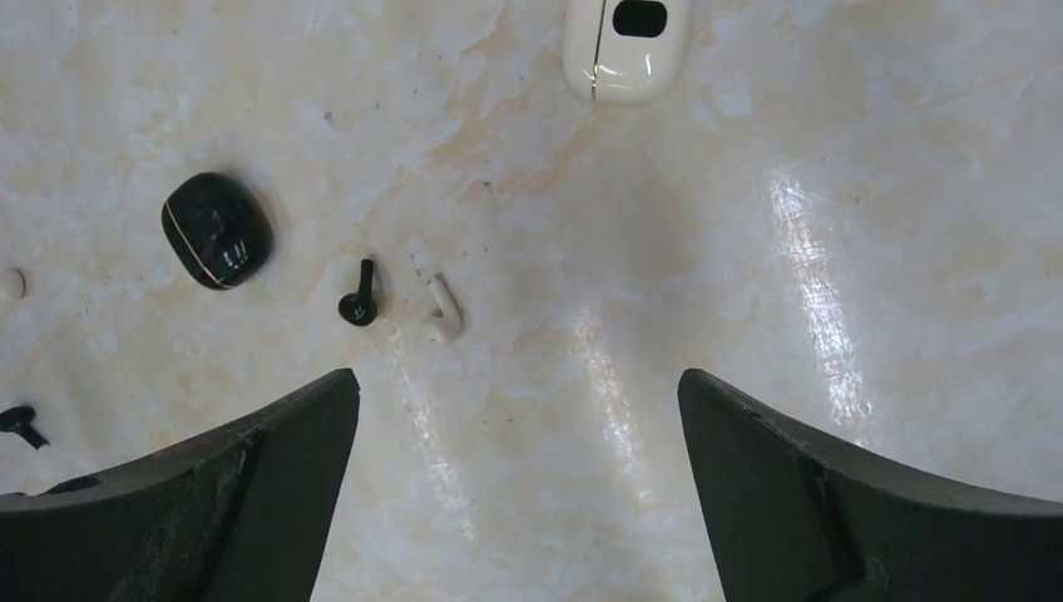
gripper opening for the glossy black charging case seen at (216,225) (cm)	4
the dark earbud seen at (356,304)–the glossy black charging case seen at (216,225) distance (cm)	7
sensor-to-dark earbud seen at (356,304) distance (cm)	25
